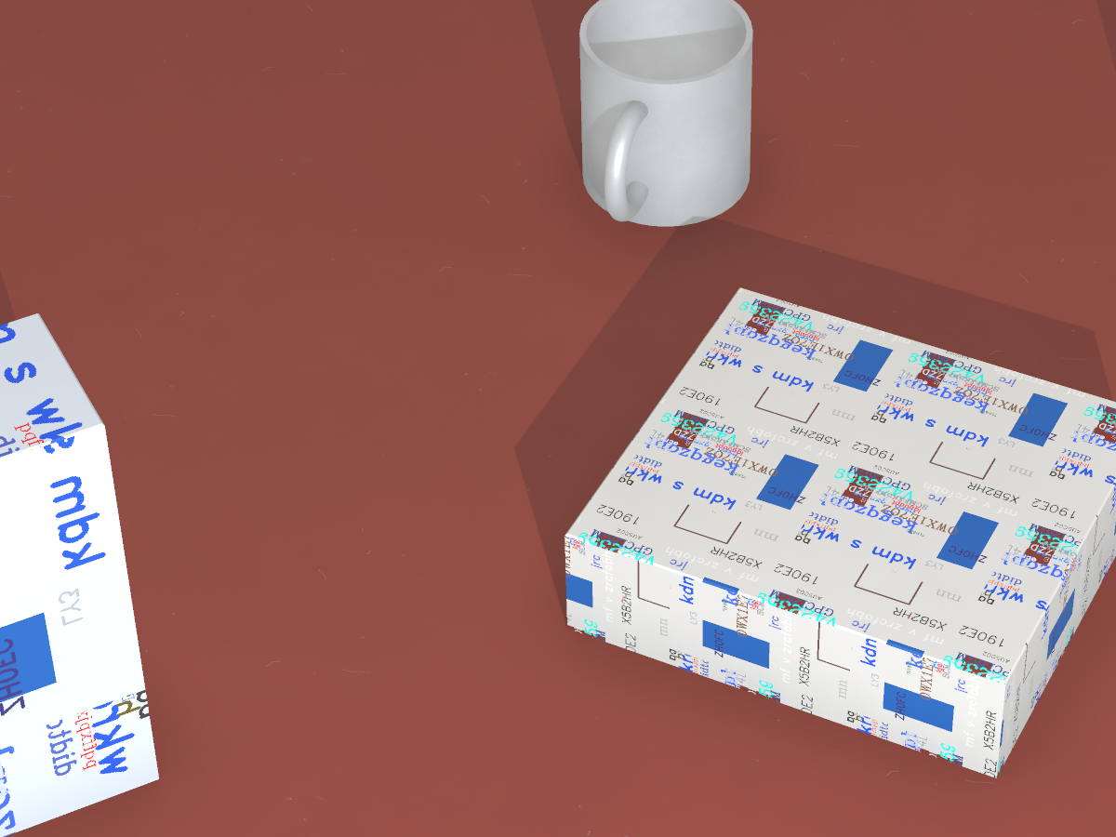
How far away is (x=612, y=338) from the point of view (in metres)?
1.539

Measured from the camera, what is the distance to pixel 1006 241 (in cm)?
158.3

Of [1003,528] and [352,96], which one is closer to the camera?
[1003,528]

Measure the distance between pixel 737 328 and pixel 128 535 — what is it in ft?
0.905

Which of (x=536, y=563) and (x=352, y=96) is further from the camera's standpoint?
(x=352, y=96)

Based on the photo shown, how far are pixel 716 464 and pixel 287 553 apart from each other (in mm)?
190

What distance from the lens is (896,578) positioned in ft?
4.412

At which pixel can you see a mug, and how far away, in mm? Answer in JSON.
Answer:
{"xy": [666, 125], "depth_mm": 1556}

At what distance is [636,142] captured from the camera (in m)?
1.566

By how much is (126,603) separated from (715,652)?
0.246 metres

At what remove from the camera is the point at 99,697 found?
1.305 m

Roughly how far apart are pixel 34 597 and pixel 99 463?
0.063 metres

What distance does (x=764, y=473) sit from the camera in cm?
139.1

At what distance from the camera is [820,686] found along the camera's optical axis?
1354mm

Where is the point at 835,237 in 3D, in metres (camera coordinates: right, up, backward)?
(0.130, 0.085, -1.588)

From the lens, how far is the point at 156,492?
1.471 meters

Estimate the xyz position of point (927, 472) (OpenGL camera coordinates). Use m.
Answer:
(0.151, -0.022, -1.389)

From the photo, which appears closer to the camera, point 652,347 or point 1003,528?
point 1003,528
